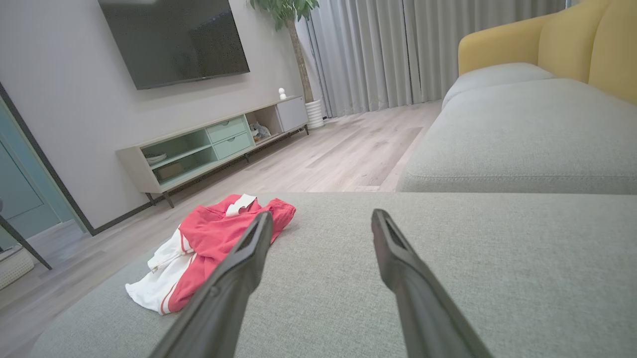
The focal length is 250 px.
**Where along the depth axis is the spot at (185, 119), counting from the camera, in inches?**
86.7 inches

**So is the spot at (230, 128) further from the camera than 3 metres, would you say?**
No

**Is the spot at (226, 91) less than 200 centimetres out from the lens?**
No

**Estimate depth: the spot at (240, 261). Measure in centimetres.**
8.0 centimetres

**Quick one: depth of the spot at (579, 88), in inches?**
32.0 inches

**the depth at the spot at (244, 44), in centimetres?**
267.2 centimetres

